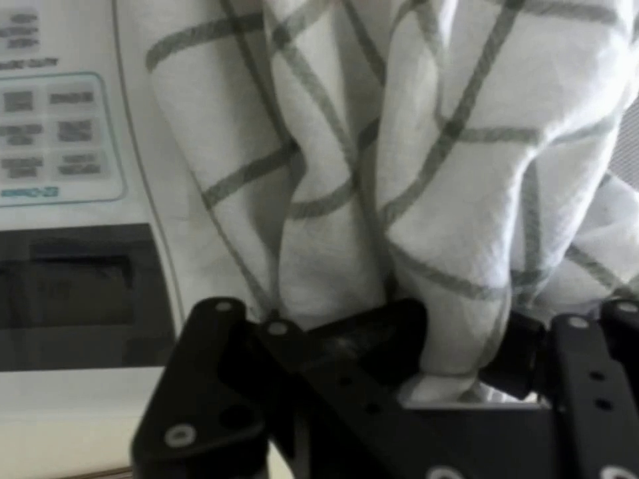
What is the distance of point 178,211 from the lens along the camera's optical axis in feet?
0.539

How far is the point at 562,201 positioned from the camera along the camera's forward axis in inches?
4.74

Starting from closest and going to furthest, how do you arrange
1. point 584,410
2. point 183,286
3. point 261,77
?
point 584,410, point 261,77, point 183,286

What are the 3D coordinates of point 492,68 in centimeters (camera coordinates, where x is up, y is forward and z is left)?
(4.1, 11.7, -4.1)

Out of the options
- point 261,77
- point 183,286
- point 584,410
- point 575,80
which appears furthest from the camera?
point 183,286

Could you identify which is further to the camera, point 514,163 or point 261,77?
point 261,77

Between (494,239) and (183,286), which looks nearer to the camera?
(494,239)

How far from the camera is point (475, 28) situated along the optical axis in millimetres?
117

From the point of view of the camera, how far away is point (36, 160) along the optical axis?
0.165 m

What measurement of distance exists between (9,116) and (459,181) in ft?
0.491

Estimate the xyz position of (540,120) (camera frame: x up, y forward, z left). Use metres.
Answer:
(0.028, 0.114, -0.051)

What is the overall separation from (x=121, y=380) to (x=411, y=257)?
0.107 meters

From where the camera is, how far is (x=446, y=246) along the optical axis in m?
0.121

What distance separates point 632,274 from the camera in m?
0.131

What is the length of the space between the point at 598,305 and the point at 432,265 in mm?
48

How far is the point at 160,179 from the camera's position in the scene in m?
0.165

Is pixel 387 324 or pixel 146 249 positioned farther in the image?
pixel 146 249

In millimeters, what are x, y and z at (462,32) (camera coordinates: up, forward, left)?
(50, 118, -34)

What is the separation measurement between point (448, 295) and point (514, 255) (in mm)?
20

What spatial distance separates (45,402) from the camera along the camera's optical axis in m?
0.165

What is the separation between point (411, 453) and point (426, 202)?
0.218ft

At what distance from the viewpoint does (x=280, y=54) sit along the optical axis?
120mm

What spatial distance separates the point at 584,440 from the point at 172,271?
0.128 metres
